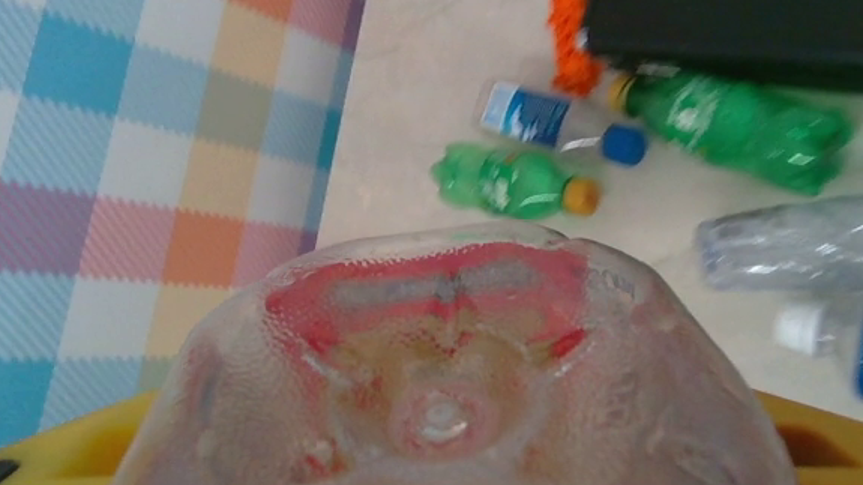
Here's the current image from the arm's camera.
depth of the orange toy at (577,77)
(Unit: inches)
20.0 in

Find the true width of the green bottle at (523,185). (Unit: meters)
0.054 m

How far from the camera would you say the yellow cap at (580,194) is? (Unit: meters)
0.455 m

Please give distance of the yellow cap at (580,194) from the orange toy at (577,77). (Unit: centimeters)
11.2 cm

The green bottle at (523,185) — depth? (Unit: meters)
0.481 m

